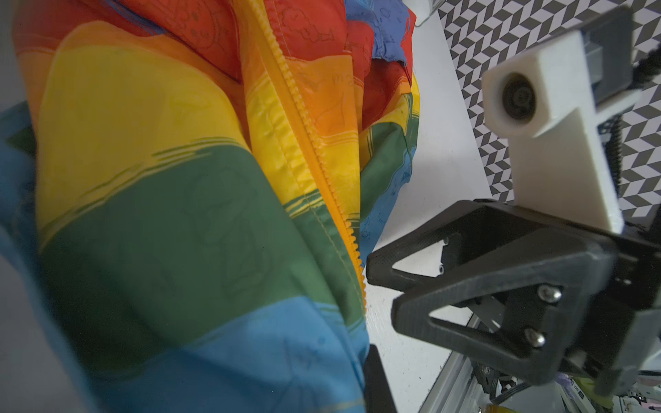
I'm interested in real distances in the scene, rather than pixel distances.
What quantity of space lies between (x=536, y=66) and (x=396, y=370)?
244mm

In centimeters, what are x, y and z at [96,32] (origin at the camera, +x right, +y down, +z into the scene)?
(-10.4, -7.3, 9.4)

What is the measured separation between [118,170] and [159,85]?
0.102 feet

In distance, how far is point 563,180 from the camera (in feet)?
0.368

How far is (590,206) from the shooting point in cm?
10.6

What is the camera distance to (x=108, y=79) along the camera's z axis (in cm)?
8.3

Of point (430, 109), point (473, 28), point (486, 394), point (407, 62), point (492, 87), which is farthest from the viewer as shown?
point (473, 28)

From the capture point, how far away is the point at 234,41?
12.4 cm

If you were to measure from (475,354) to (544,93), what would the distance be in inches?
4.16

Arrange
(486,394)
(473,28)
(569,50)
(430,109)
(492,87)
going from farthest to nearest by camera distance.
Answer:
(473,28) > (430,109) > (486,394) > (492,87) > (569,50)

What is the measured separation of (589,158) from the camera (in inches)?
3.87

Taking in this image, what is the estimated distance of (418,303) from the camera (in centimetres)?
9.4

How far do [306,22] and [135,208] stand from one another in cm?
15.2

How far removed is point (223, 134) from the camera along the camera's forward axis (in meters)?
0.085

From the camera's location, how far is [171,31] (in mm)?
114

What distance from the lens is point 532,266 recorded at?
0.301 ft

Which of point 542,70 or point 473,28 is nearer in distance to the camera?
point 542,70

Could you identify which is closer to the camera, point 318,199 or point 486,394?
point 318,199

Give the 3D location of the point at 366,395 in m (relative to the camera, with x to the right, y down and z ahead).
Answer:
(0.003, 0.047, 0.068)

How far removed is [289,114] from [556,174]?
12.8cm

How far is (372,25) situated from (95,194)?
0.245 metres

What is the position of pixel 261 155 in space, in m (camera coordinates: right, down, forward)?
(-0.038, -0.026, 0.094)
